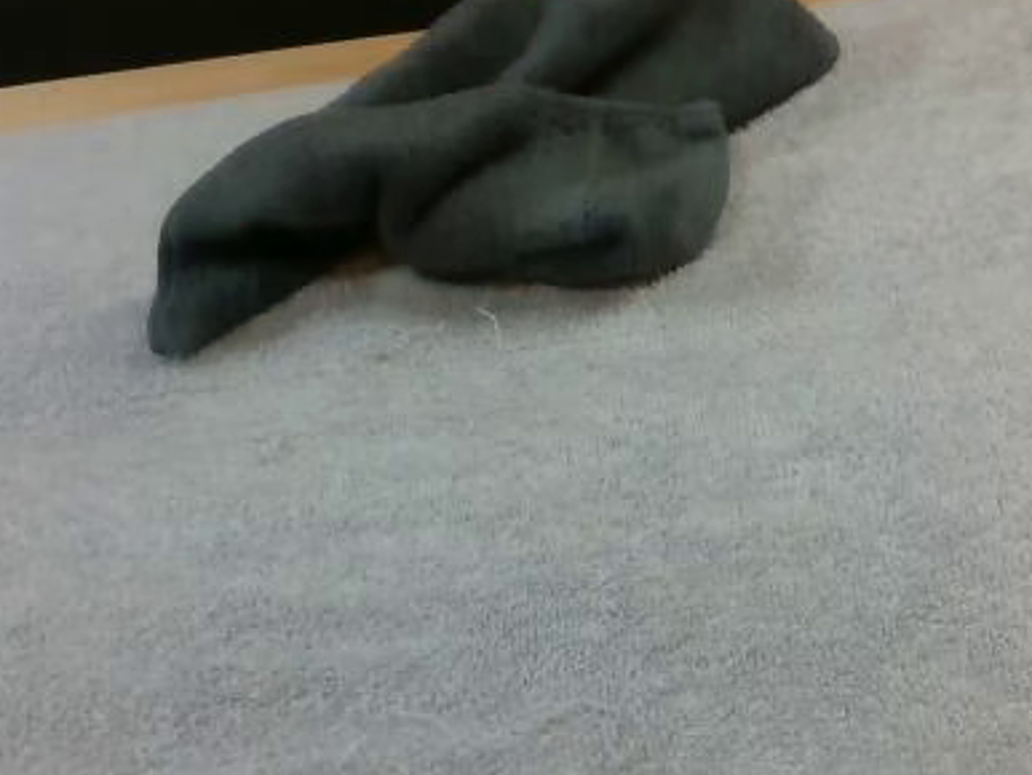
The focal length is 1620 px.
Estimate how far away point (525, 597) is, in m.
0.45
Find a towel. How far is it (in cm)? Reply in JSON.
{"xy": [536, 142], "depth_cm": 55.7}
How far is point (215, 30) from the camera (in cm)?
85.0
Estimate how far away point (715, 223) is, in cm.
55.8
